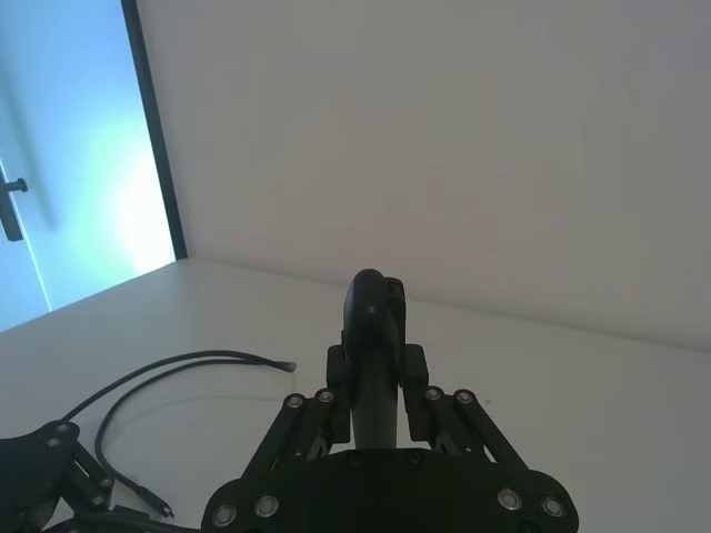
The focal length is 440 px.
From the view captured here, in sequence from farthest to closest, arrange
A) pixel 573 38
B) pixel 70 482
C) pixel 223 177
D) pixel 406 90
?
pixel 223 177 > pixel 406 90 > pixel 573 38 > pixel 70 482

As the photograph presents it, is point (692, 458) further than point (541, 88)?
No

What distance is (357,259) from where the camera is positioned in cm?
69.7

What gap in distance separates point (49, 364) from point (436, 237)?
1.663 ft

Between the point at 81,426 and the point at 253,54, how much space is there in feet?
1.77

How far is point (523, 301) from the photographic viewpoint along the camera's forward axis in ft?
1.94

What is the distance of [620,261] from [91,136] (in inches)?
41.29

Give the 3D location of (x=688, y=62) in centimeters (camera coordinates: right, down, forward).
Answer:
(32.4, -20.0, 42.4)

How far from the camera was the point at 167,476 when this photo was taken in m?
0.35

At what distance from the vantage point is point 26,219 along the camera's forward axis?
125.4 cm

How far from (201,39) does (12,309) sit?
115.6 cm

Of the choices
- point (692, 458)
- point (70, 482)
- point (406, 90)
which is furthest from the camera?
point (406, 90)

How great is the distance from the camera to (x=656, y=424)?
37.9 centimetres

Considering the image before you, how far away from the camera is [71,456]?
0.717 ft

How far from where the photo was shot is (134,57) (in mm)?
747

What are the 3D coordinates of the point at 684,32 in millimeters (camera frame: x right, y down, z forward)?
(315, -226, 418)

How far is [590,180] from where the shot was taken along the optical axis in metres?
0.50

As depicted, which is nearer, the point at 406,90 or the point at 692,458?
the point at 692,458

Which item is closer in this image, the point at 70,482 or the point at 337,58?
the point at 70,482

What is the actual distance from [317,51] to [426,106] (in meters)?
0.18

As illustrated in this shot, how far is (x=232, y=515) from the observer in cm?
9.6

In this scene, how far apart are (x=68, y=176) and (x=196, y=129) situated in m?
0.53

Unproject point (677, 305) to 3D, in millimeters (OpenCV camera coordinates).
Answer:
(372, 46, 503)
